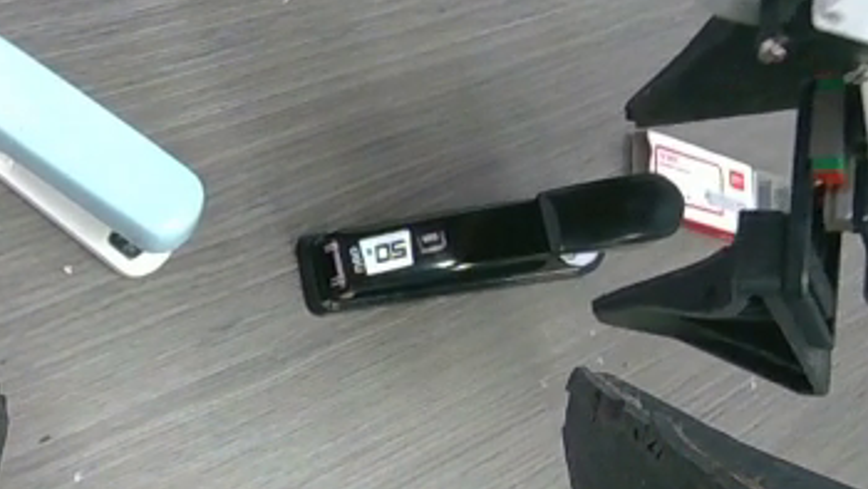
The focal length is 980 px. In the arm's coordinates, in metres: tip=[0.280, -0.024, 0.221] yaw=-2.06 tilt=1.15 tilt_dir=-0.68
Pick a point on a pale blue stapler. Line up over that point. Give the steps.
Pale blue stapler: pixel (68, 157)
Spot straight below the gripper: (53, 452)
Offset right in the picture ≈ -0.009 m
Offset up in the picture ≈ 0.088 m
Picture right, in the arm's axes = (cos(yaw), sin(yaw)) = (cos(-2.06), sin(-2.06)) = (-0.470, -0.883)
Picture up, in the arm's axes = (-sin(yaw), cos(yaw)) = (0.883, -0.470)
Move = offset right × picture right + offset up × picture up = -0.009 × (-0.470, -0.883) + 0.088 × (0.883, -0.470) = (0.082, -0.033) m
Goal = tip + move = (0.280, -0.024) + (0.082, -0.033) = (0.362, -0.057) m
Length of the move = √(0.082² + (-0.033)²) = 0.088 m
Lined up to begin with (within 0.02 m)? 0.088 ≥ 0.02, so no
